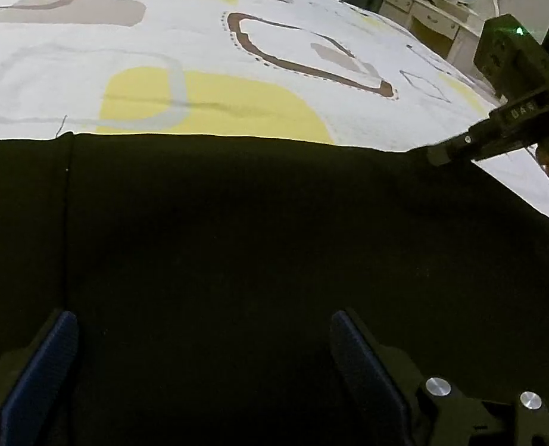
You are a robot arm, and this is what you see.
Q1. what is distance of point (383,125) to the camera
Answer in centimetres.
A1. Close to 37.7 cm.

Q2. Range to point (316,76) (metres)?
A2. Close to 0.416 m.

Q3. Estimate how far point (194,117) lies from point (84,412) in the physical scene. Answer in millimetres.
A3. Looks like 207 mm.

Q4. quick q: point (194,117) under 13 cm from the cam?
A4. No

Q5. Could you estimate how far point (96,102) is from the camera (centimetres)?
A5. That's 22.3 cm.

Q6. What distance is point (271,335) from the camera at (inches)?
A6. Somewhere near 5.8 in.

